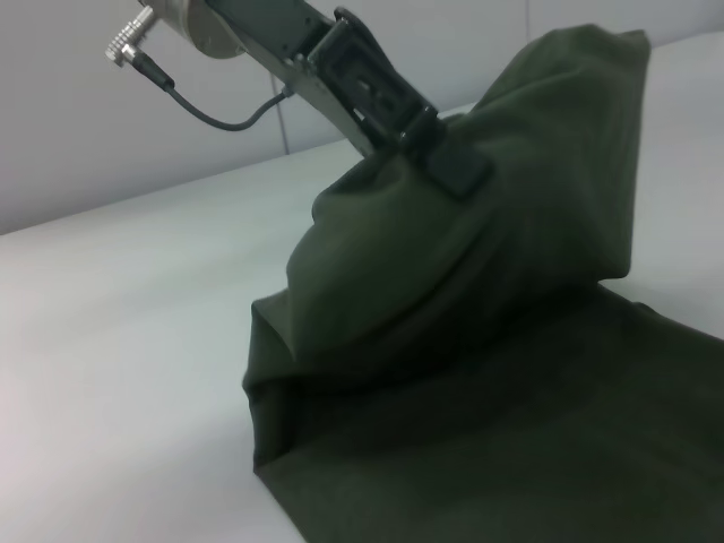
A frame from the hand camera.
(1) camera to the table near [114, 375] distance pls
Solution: approx. 457 millimeters
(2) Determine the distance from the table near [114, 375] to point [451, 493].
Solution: approx. 258 millimeters
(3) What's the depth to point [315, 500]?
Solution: approx. 313 millimeters
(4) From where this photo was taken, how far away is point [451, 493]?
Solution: approx. 303 millimeters
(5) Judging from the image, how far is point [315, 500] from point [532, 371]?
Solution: approx. 136 millimeters
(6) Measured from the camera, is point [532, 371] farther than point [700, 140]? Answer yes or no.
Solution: no
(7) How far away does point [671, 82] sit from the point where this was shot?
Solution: approx. 902 millimeters
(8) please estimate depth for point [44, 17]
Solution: approx. 723 millimeters
